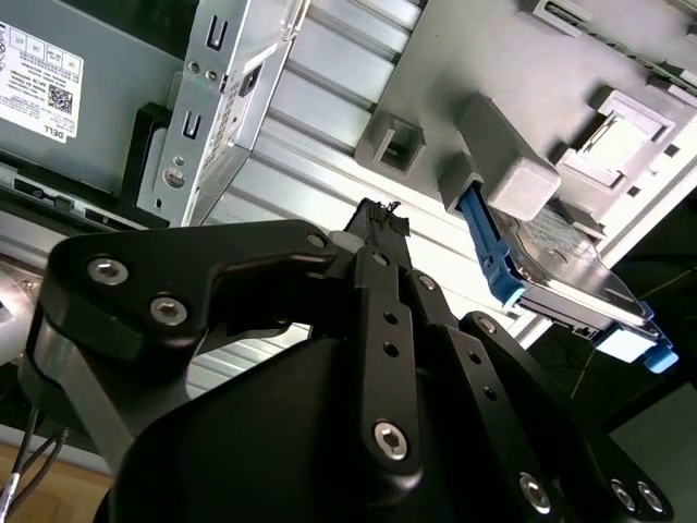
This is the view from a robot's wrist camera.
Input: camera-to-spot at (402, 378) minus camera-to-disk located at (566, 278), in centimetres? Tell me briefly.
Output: I'd say -16.7 cm.
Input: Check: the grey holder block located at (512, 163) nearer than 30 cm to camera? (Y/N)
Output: Y
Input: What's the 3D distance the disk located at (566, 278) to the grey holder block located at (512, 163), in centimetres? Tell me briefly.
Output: Best guess: 8.2 cm.
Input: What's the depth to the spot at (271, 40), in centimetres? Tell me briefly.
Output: The camera is 22.3 cm from the spot at (271, 40).
